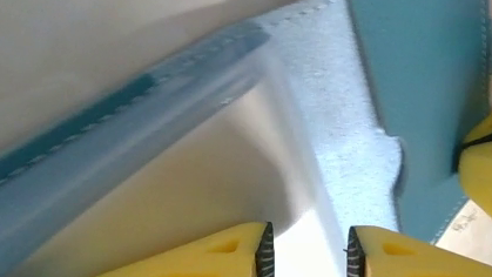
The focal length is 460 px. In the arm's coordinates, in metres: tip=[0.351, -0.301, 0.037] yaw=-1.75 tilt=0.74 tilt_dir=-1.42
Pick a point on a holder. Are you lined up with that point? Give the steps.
Holder: pixel (420, 62)
Spot straight below the gripper: (254, 207)
Offset right in the image: about 0.049 m
Offset up in the image: about 0.030 m
Image right, in the arm's axes = (cos(yaw), sin(yaw)) = (cos(-1.75), sin(-1.75)) = (-0.178, -0.984)
Image up, in the arm's axes = (-sin(yaw), cos(yaw)) = (0.984, -0.178)
Move = offset right * image right + offset up * image up = 0.049 * (-0.178, -0.984) + 0.030 * (0.984, -0.178) = (0.021, -0.054) m
Target = tip + move = (0.351, -0.301) + (0.021, -0.054) = (0.372, -0.355) m
Length of the move = sqrt(0.021^2 + (-0.054)^2) = 0.058 m
Lined up (within 0.02 m)? 0.058 >= 0.02, so no
